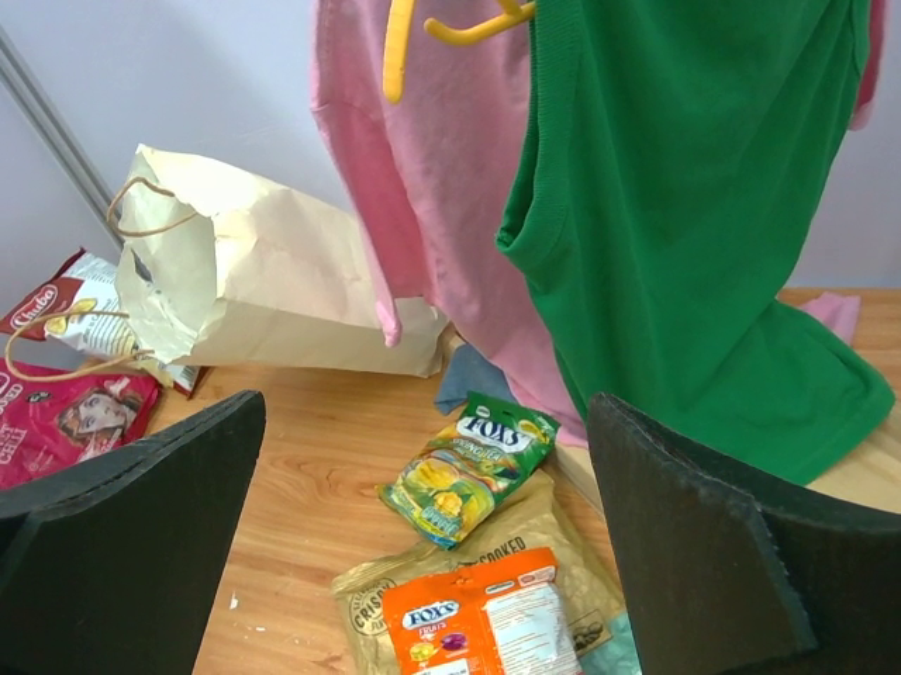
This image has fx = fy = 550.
| gripper approach offset of the orange packet at (480, 619) | 0.015 metres. |
| the tan packet at (530, 521) depth from viewpoint | 0.452 metres. |
| the tan packet at (530, 521) L/R of the fingertips | Right. |
| fingertip approach distance the green packet at (470, 467) | 0.147 metres. |
| the bag at (242, 270) offset from fingertips along pointing direction | 0.239 metres. |
